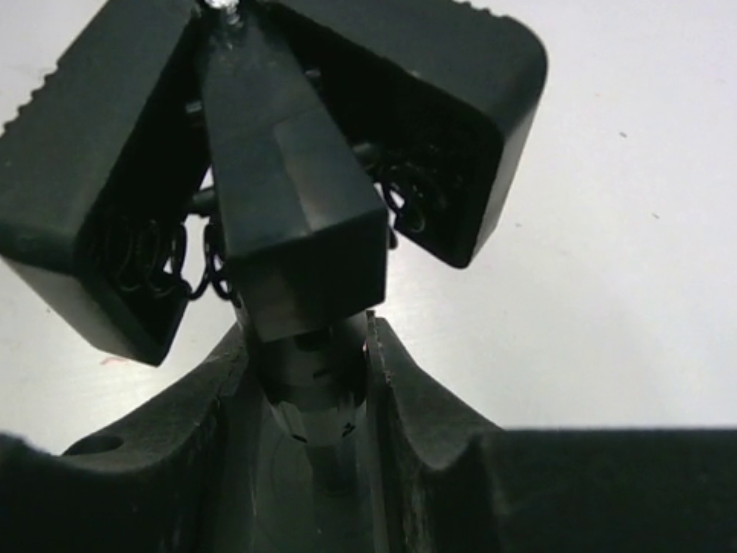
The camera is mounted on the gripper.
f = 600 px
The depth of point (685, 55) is 360 mm.
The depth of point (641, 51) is 361 mm.
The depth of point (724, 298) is 292 mm.
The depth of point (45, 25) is 378 mm.
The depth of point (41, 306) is 293 mm.
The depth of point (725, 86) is 349 mm.
